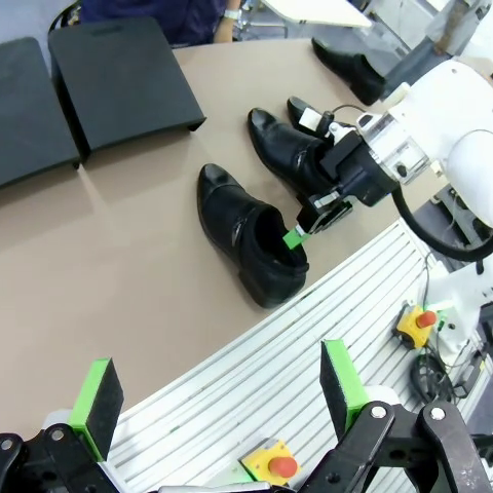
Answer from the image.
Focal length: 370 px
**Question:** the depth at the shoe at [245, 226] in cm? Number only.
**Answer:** 53.0

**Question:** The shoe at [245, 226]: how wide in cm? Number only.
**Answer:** 10.3

